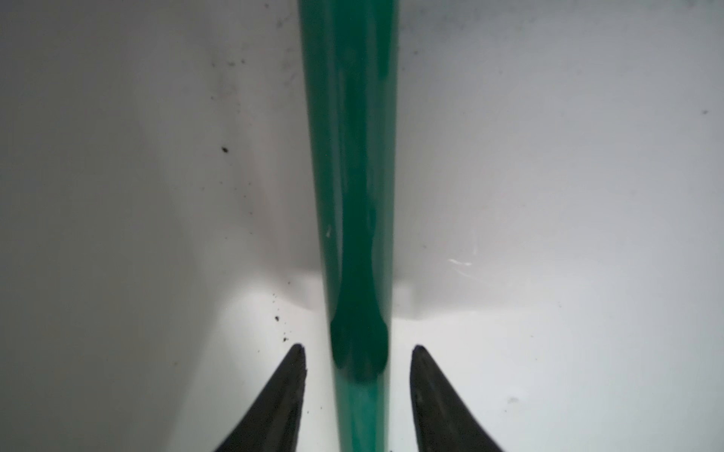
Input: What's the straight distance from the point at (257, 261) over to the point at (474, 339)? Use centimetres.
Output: It comes to 9.4 centimetres.
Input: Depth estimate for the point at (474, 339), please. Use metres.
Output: Roughly 0.104 metres.
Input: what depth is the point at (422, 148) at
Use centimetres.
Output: Around 7.9 centimetres.
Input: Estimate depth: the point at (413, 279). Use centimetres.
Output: 9.7 centimetres or so.
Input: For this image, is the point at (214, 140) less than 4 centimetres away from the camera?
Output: No
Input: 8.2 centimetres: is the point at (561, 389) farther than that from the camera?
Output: Yes
